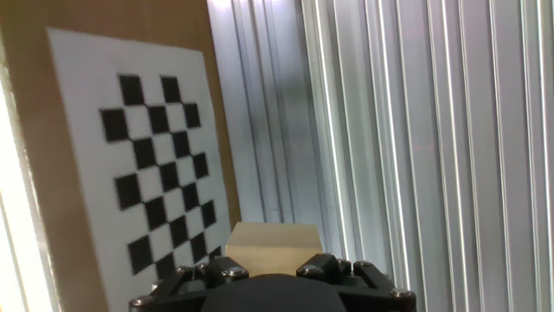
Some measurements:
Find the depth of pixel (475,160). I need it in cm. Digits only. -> 52.5
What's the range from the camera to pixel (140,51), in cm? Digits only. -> 38.1
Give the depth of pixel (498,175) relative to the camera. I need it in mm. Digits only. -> 527
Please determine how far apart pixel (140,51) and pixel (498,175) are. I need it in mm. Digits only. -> 470
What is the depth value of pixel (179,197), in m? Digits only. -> 0.419
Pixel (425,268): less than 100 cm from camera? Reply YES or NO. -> YES
